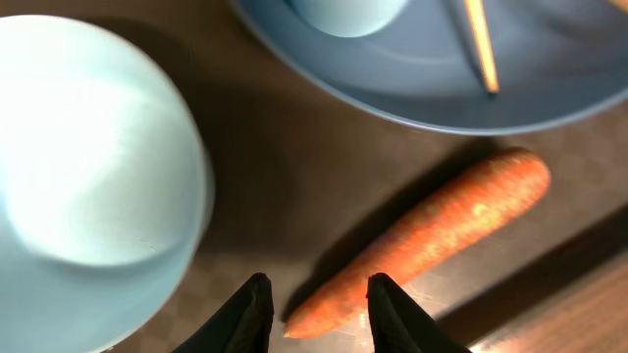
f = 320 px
**Question:** Which side of the image centre is crowded by the carrot seen at [497, 189], left or right?
**Answer:** right

**Question:** If only the left half of the picture were blacked out, would the carrot seen at [497, 189] be mostly blacked out too?
**Answer:** no

